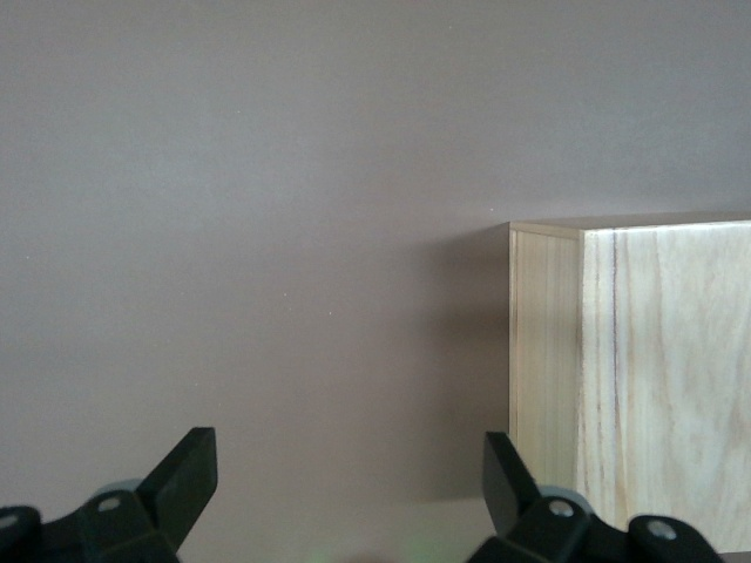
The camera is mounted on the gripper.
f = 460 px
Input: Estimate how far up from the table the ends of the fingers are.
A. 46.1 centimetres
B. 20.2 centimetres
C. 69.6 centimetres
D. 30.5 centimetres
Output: A. 46.1 centimetres
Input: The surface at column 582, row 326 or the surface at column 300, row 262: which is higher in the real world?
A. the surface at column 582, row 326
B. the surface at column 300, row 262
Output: A. the surface at column 582, row 326
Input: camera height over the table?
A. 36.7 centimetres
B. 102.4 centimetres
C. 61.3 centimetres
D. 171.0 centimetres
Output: C. 61.3 centimetres
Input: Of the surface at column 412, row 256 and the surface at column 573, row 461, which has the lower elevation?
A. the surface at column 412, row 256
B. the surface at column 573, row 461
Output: A. the surface at column 412, row 256
